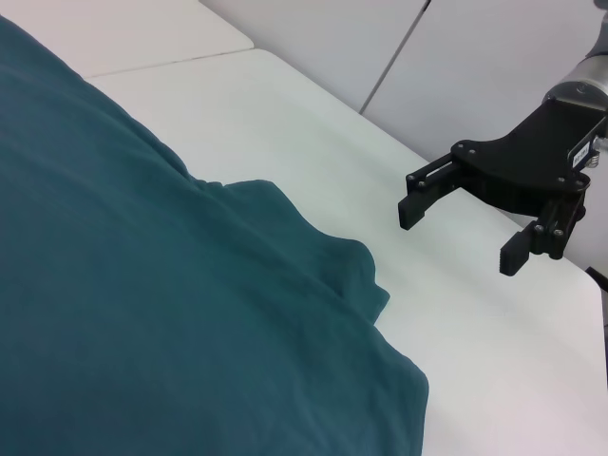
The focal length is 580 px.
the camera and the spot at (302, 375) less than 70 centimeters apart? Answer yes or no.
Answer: Yes
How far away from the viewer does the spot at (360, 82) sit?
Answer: ~82.6 centimeters
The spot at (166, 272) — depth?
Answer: ~40.4 centimeters
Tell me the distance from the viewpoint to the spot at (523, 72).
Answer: ~72.3 centimeters
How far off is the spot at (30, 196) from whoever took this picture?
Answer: ~39.7 centimeters
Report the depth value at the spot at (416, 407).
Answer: ~41.5 centimeters
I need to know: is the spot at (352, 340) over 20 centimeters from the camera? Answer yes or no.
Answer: Yes
